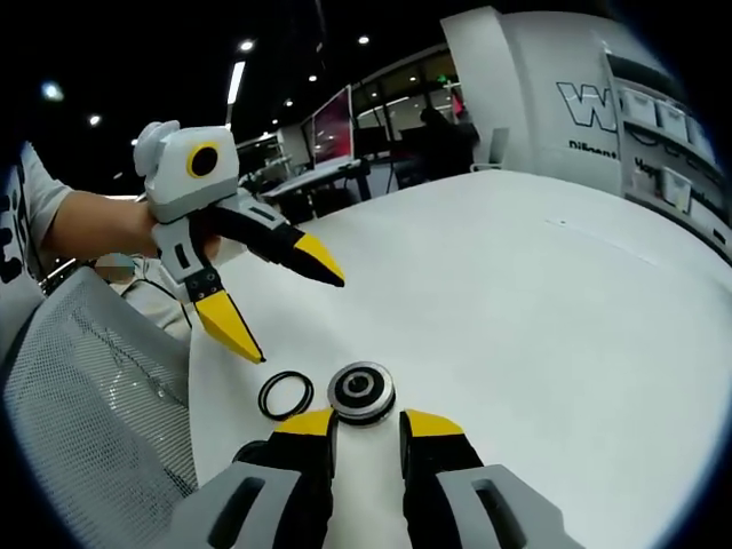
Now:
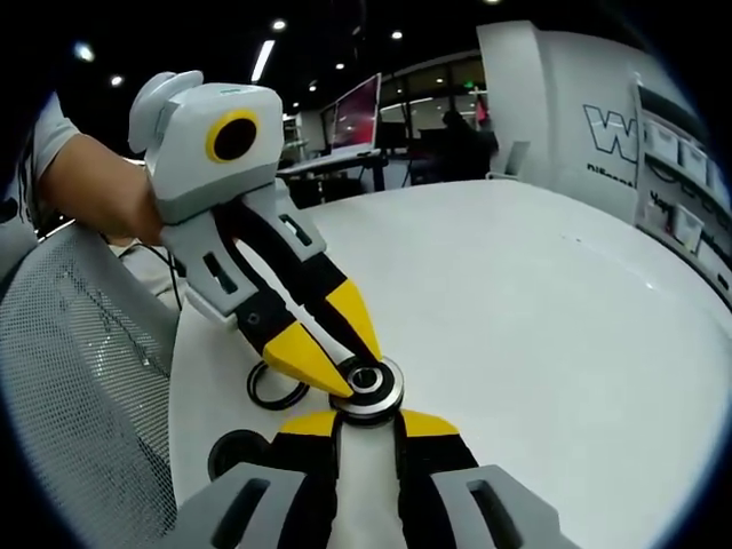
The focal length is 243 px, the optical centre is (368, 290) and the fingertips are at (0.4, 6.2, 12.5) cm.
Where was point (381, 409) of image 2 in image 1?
[374, 410]
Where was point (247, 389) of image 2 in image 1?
[259, 405]
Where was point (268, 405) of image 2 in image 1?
[278, 417]
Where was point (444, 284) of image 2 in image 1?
[432, 285]
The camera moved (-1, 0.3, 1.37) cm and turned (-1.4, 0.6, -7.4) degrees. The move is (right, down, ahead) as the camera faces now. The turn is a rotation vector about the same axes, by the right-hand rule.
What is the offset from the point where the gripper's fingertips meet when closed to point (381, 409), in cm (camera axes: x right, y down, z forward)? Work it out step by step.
In image 1: (374, 410)
Lens distortion: too large to triangulate
Depth ≈ 11.3 cm
Right of the camera ≈ 0.7 cm
Down from the camera ≈ 6.1 cm
From the fingertips = (right, down, depth) − fingertips = (0.7, 6.1, 11.3) − (0.4, 6.2, 12.5) = (0.3, -0.1, -1.2) cm
Would closing now pinch that exact spot? yes
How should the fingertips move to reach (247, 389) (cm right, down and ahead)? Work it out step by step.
In image 1: (259, 405)
Lens distortion: too large to triangulate
Depth ≈ 14.2 cm
Right of the camera ≈ -8.3 cm
Down from the camera ≈ 6.8 cm
From the fingertips = (right, down, depth) − fingertips = (-8.3, 6.8, 14.2) − (0.4, 6.2, 12.5) = (-8.7, 0.6, 1.7) cm
Would closing now pinch that exact spot? no
